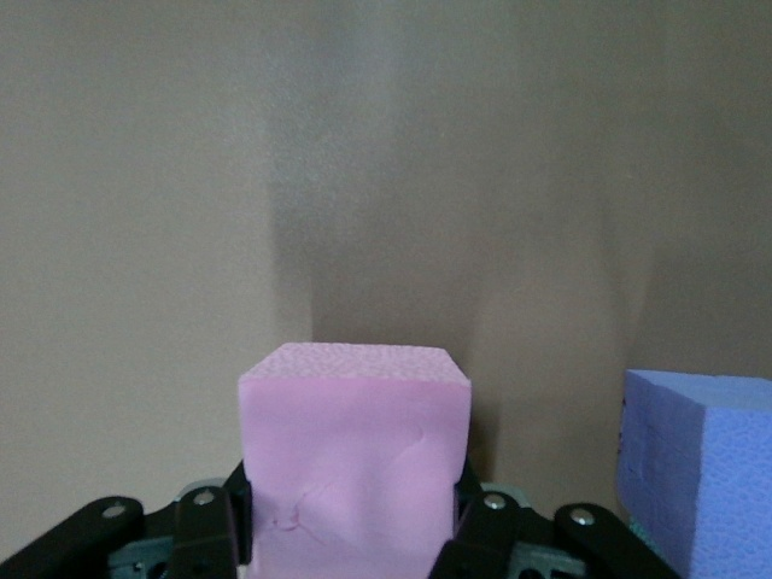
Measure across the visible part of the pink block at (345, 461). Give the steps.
Actual span ≈ 5.7 cm
Edges: (244, 461), (463, 461)
Apparent span = 463 − 244 = 219 px
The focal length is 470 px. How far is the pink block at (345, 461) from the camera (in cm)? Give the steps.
Distance from the camera = focal length × actual span ÷ apparent span = 470 × 5.7 ÷ 219 = 12.2 cm
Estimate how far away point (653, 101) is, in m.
0.20
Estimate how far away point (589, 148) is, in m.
0.20
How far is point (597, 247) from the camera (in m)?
0.20
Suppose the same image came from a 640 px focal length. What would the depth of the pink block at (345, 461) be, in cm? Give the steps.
Distance from the camera = focal length × actual span ÷ apparent span = 640 × 5.7 ÷ 219 = 16.7 cm
